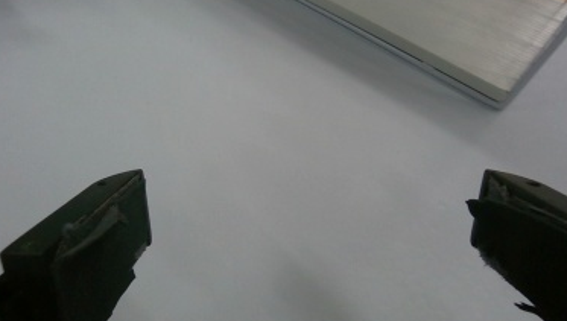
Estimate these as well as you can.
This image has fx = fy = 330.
Is the surface at (402, 98) less than 0.1 m away from where the picture was taken?
Nope

i need the depth for the surface at (403, 119)
A rough figure will do.
About 0.22 m

What's the distance to the surface at (309, 32) from the camera position? A rough figure will do.
About 0.27 m

